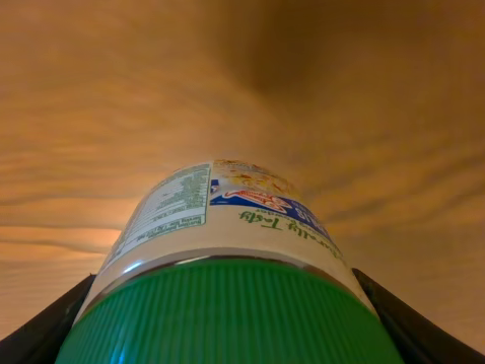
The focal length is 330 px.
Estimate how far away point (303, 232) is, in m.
0.072
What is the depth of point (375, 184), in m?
0.220
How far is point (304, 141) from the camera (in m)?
0.218
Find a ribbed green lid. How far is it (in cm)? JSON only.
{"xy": [236, 310], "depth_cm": 5.0}
